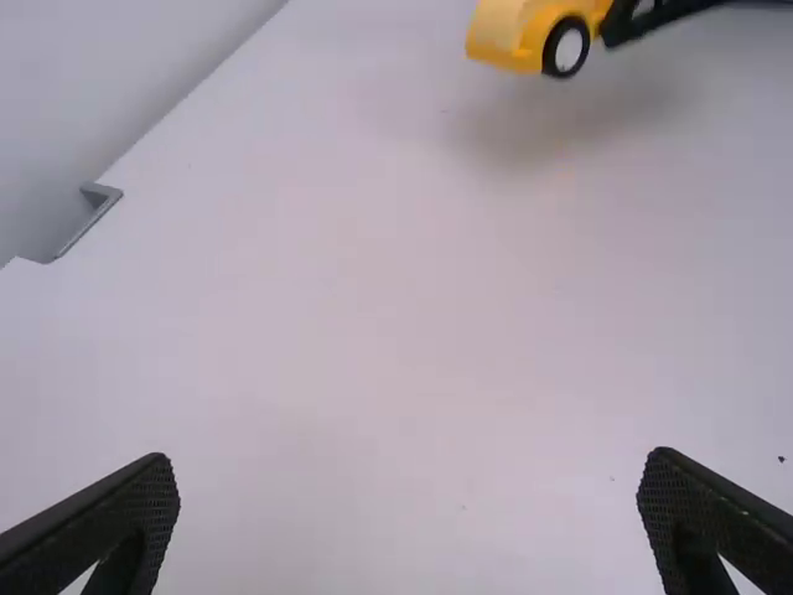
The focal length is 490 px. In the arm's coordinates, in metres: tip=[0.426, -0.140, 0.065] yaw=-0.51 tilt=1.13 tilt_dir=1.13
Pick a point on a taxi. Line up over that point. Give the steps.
Taxi: pixel (527, 30)
Spot straight below the gripper: (452, 569)
Offset right in the picture: about 0.055 m
Offset up in the picture: about 0.198 m
Picture right, in the arm's axes = (cos(yaw), sin(yaw)) = (cos(-0.51), sin(-0.51)) = (0.873, -0.488)
Picture up, in the arm's axes = (-sin(yaw), cos(yaw)) = (0.488, 0.873)
Move = offset right * picture right + offset up * picture up = 0.055 * (0.873, -0.488) + 0.198 * (0.488, 0.873) = (0.145, 0.146) m
Goal = tip + move = (0.426, -0.140) + (0.145, 0.146) = (0.571, 0.006) m
Length of the move = sqrt(0.145^2 + 0.146^2) = 0.206 m
Lined up before the move (within 0.02 m)? 0.206 >= 0.02, so no
